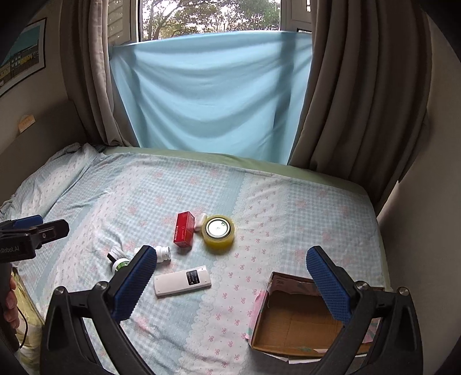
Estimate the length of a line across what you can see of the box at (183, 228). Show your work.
Real size ≈ 5.5 cm
Edge pixels: (175, 228), (193, 230)
Size in the image = √((193 − 175)² + (230 − 228)²) = 18 px
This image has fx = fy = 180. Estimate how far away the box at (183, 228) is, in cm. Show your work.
Depth = focal length × real size / size in the image = 180 × 5.5 / 18 = 55.0 cm
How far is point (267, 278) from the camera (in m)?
0.428
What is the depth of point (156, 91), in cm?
87.3
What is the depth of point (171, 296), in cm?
39.2
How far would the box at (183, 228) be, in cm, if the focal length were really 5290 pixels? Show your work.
Depth = focal length × real size / size in the image = 5290 × 5.5 / 18 = 1616.4 cm
